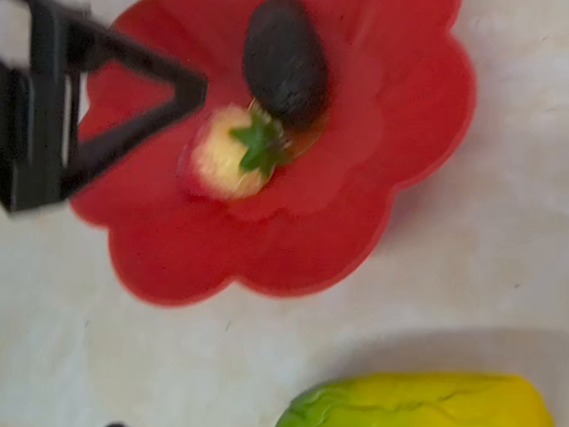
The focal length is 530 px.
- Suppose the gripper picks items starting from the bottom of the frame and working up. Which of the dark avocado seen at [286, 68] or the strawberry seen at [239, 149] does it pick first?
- The strawberry
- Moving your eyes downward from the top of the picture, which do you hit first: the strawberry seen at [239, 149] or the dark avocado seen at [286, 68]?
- The dark avocado
